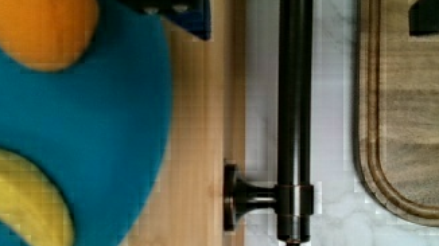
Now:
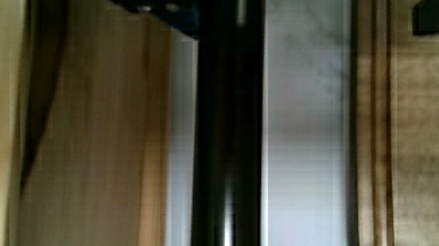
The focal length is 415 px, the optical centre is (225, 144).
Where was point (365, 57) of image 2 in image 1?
[365, 33]
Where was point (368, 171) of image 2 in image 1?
[365, 99]
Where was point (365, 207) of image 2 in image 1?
[363, 119]
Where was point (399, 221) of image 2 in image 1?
[382, 126]
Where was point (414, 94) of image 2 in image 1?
[393, 54]
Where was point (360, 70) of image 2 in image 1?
[361, 42]
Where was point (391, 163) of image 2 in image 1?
[378, 94]
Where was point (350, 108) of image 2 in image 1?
[357, 62]
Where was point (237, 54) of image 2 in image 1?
[301, 41]
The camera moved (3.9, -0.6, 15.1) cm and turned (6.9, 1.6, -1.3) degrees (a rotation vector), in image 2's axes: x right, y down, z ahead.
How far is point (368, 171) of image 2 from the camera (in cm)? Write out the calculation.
In image 1: (365, 99)
Lens distortion: small
Without the rotation = (365, 99) rotated by (-6.9, -1.6, 1.3) degrees = (352, 152)
Shift in y = 152 - 171 = -19 px
Pixels from centre = 152 - 144 = 8 px
Depth = (focal length * move down - pixels from centre * move ahead) / shift = (415 * (-0.6) - 8 * 15.1) / (-19) = (-249 - 120.8) / (-19) = -369.8 / (-19) = 19.5 cm
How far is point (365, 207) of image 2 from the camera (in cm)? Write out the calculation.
In image 1: (363, 119)
Lens distortion: small
Without the rotation = (363, 119) rotated by (-6.9, -1.6, 1.3) degrees = (350, 172)
Shift in y = 172 - 207 = -35 px
Pixels from centre = 172 - 144 = 28 px
Depth = (focal length * move down - pixels from centre * move ahead) / shift = (415 * (-0.6) - 28 * 15.1) / (-35) = (-249 - 422.8) / (-35) = -671.8 / (-35) = 19.2 cm
